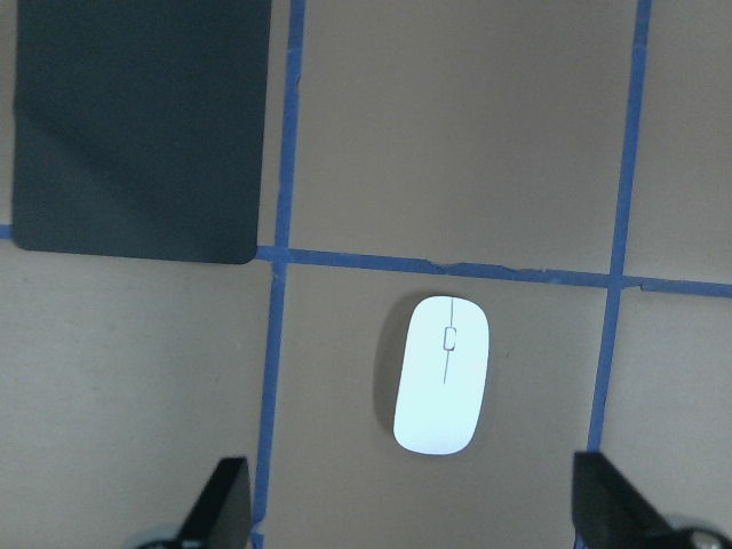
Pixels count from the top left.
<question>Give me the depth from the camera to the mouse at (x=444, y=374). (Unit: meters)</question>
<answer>0.361m.</answer>
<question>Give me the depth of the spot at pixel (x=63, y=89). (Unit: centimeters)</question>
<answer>34.8cm.</answer>
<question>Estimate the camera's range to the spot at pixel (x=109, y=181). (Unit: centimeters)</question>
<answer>35.6cm.</answer>
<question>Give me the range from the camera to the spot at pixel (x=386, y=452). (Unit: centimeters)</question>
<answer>38.6cm.</answer>
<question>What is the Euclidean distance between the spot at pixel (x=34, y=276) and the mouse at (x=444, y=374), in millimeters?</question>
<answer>287mm.</answer>
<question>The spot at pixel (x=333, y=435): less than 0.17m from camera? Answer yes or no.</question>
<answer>No.</answer>
